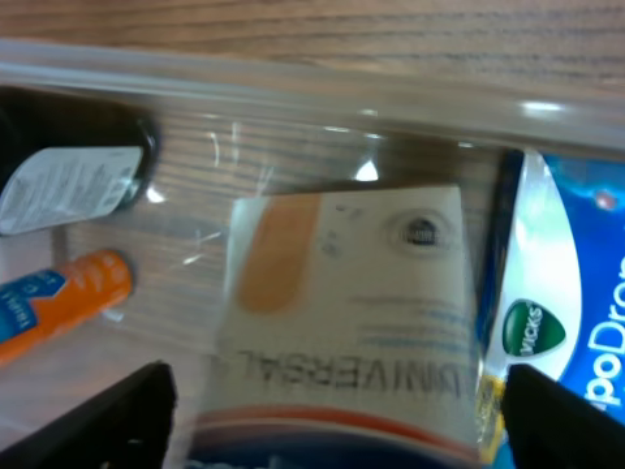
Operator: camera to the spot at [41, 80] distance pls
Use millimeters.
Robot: 202 mm
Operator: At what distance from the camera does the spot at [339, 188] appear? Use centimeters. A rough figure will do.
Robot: 18 cm
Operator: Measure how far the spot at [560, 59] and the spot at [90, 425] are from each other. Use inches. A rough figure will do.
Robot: 7 in
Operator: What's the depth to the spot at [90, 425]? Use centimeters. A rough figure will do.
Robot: 7 cm
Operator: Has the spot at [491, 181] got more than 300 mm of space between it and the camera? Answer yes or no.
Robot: no
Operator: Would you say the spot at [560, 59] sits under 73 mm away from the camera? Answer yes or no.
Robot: no
